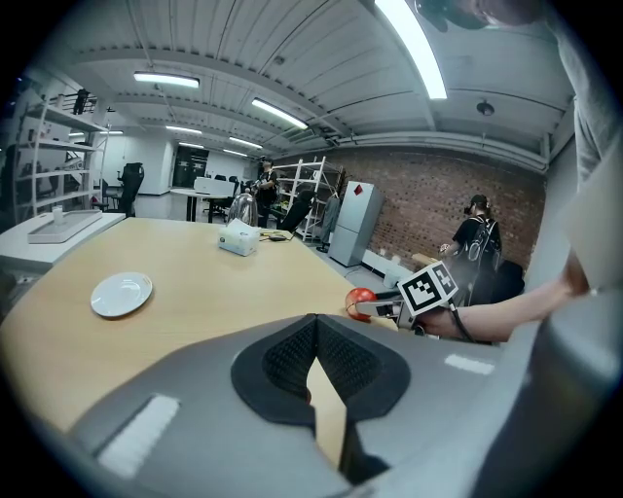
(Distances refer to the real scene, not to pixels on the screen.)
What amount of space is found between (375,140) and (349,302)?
318.1cm

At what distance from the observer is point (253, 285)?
37.8 cm

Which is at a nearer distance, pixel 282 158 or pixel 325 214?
pixel 325 214

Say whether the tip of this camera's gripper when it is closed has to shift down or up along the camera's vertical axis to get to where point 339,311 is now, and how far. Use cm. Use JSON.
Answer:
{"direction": "down", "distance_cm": 12.3}

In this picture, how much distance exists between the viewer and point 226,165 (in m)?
4.721

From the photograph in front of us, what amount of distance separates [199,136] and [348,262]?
6546 mm

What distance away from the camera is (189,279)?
30.8 cm

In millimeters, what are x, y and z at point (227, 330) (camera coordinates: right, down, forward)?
(-160, 158, 228)

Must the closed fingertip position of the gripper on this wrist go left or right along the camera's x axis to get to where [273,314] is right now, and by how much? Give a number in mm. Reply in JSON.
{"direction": "left", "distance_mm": 98}

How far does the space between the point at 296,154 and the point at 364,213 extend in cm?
379.6

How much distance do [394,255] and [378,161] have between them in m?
1.909

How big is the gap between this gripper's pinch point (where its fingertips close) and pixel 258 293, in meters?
0.296

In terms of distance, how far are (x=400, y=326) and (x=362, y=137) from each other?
325.7 cm

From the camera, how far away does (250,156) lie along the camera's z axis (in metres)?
4.818

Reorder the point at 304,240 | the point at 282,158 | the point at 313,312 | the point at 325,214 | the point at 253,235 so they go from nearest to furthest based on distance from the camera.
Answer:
1. the point at 313,312
2. the point at 253,235
3. the point at 325,214
4. the point at 304,240
5. the point at 282,158

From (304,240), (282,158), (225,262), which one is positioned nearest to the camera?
(225,262)

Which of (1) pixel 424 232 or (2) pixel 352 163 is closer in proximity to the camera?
(1) pixel 424 232

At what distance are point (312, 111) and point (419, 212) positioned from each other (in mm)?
2662

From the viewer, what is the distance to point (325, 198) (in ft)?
12.256

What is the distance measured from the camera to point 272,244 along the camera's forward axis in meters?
0.707

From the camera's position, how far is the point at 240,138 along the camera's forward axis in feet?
13.328

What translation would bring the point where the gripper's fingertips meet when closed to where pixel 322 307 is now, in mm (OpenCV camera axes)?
(16, 111, 259)

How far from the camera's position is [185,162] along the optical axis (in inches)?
155.39

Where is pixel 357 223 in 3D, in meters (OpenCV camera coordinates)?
(0.749, -0.378, 2.416)

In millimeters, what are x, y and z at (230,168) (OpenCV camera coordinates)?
(-3164, -2926, 4793)

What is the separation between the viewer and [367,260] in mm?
2879
